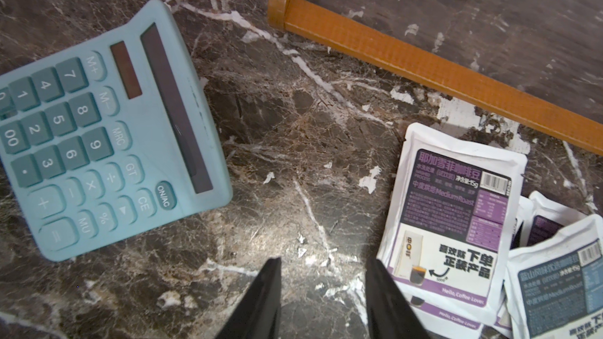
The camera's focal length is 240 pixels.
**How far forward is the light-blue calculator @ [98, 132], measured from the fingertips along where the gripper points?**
71 millimetres.

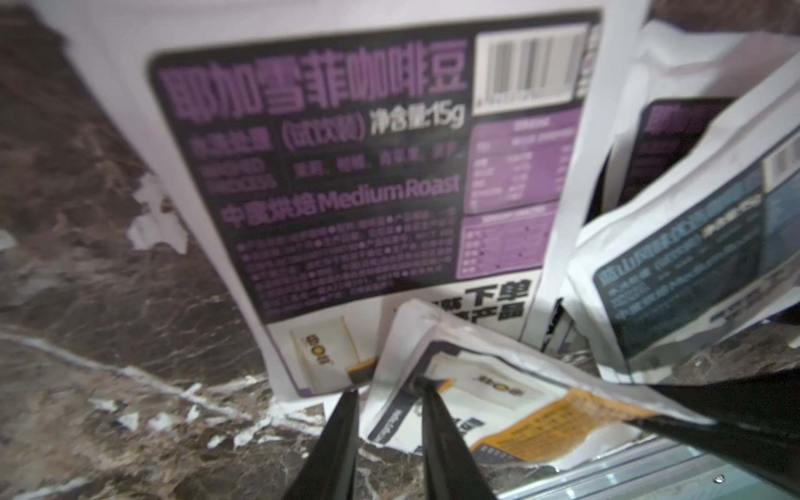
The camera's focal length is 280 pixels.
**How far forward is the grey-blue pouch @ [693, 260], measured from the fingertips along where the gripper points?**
16 millimetres.

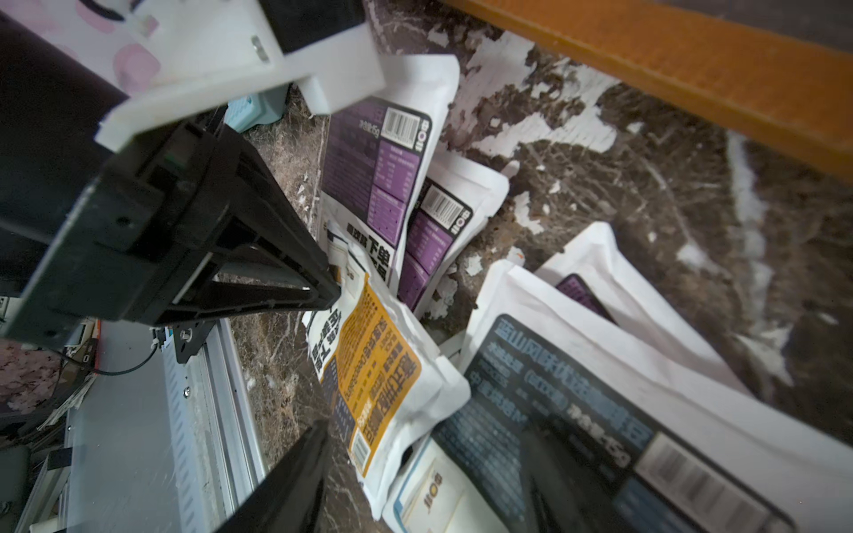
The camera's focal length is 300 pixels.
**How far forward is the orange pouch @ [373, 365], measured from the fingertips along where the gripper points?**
31 millimetres.

